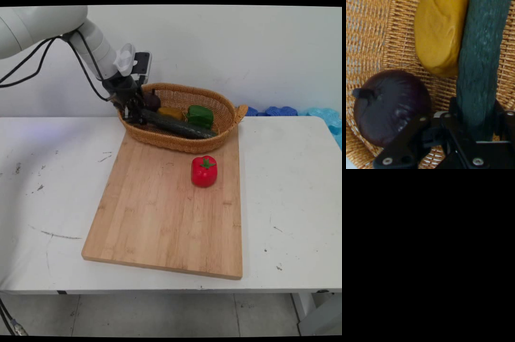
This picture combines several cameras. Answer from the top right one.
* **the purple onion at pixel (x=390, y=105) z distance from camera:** 20.0 cm
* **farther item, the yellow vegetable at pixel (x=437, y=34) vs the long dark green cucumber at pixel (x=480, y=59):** the yellow vegetable
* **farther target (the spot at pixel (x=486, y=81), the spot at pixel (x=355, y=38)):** the spot at pixel (x=355, y=38)
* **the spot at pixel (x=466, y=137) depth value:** 11.4 cm
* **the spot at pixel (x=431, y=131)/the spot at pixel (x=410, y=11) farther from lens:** the spot at pixel (x=410, y=11)
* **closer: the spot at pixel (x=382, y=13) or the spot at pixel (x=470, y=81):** the spot at pixel (x=470, y=81)
